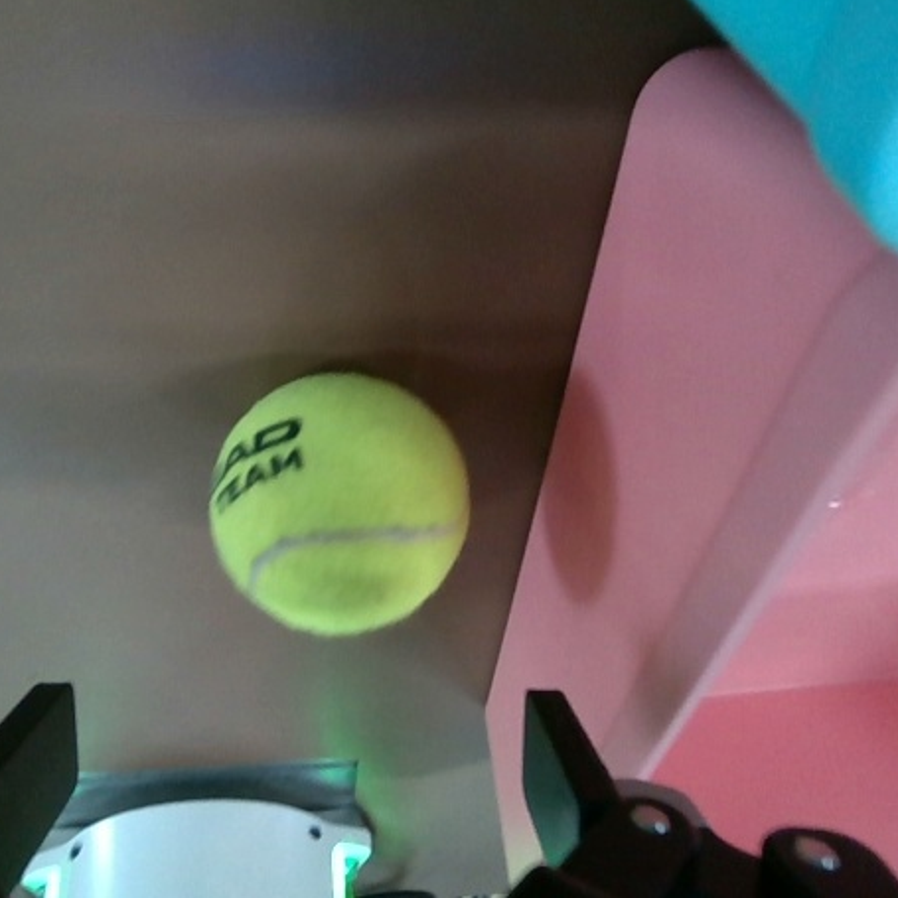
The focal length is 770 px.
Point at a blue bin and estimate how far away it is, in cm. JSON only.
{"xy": [865, 70], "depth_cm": 6.6}
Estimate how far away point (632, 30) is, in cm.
14.9
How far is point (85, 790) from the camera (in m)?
0.373
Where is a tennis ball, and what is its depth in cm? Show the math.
Pixel: (342, 502)
Edge pixels: (246, 597), (433, 410)
Apparent span = √((433 − 246)² + (597 − 410)²) = 264 px
True span ≈ 6.3 cm
Depth = focal length × true span / apparent span = 770 × 6.3 / 264 = 18.4 cm
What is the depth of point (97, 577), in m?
0.252
